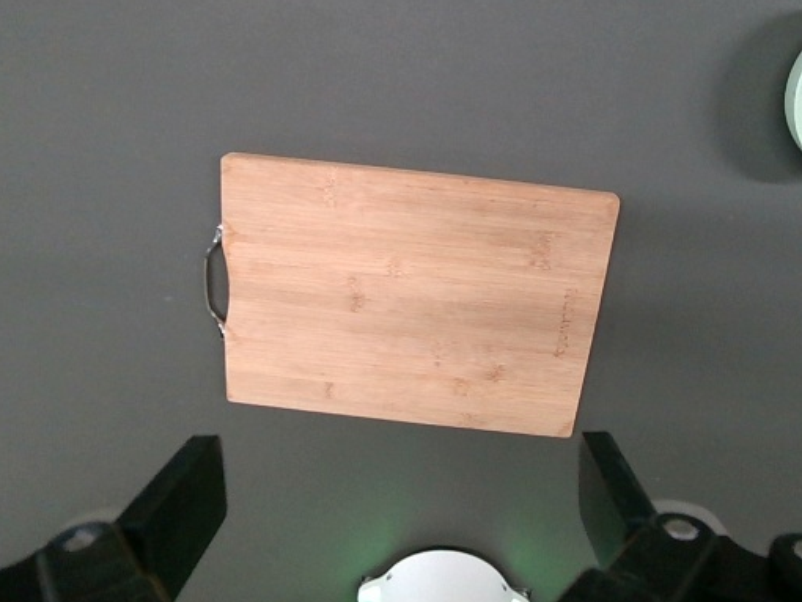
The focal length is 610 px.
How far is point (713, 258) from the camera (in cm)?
52.7
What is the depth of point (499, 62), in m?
0.48
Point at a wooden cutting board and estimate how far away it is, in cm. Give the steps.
Location: (400, 294)
Opposite edges: (229, 277), (596, 315)
Size in pixels = √((596 - 229)² + (315 - 277)²) = 369 px
Real size ≈ 32.5 cm
Distance = focal length × real size / size in pixels = 610 × 32.5 / 369 = 53.7 cm
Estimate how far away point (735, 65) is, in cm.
47.5
